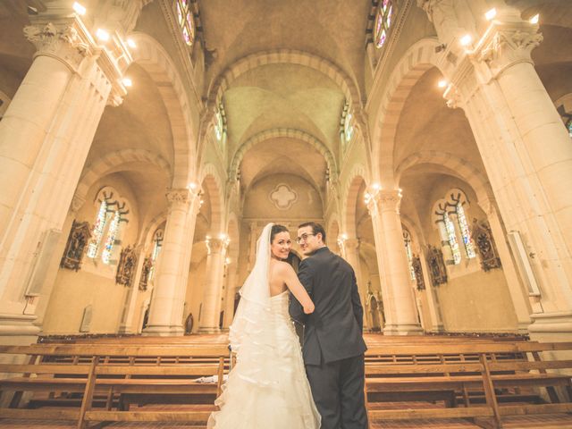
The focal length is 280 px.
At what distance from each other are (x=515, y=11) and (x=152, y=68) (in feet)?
25.6

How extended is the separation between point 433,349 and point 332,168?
44.3 ft

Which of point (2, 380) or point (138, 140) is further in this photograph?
point (138, 140)

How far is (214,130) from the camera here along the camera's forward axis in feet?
40.9

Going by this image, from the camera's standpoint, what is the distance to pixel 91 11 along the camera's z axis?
14.2ft

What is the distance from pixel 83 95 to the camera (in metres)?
4.14

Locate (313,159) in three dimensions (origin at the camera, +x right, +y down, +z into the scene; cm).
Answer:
(189, -380, 1959)

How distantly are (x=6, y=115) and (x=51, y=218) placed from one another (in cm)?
132

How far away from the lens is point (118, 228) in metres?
14.4

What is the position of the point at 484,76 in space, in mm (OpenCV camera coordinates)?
(3030, -2104, 4316)

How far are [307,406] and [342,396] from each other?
0.21 meters

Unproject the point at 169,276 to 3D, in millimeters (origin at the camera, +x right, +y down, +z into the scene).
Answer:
(-3425, 1824, 8320)

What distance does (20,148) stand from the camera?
3363 mm

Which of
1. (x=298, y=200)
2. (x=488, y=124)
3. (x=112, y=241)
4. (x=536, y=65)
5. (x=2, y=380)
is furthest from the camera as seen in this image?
(x=298, y=200)

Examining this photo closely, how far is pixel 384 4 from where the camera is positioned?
9453 mm

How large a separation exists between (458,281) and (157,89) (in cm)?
1482

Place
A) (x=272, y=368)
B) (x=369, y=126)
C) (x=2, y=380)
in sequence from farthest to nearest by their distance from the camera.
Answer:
(x=369, y=126) → (x=2, y=380) → (x=272, y=368)

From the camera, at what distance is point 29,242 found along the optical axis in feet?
10.9

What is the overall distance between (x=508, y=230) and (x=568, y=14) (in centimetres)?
552

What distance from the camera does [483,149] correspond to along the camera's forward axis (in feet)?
14.5

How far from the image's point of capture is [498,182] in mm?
4105

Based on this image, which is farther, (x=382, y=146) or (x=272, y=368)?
(x=382, y=146)
